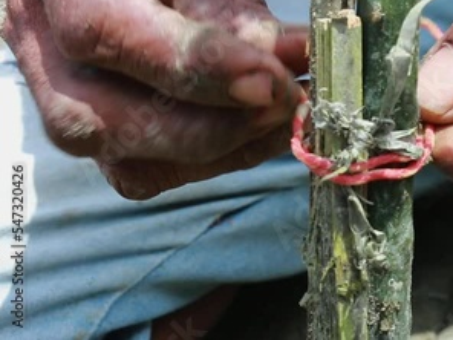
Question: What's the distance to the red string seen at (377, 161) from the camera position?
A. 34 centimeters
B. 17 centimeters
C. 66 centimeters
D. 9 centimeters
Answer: A

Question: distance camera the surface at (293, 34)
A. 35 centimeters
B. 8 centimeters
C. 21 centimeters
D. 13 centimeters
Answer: A

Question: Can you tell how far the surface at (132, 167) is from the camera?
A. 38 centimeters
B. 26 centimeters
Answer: A

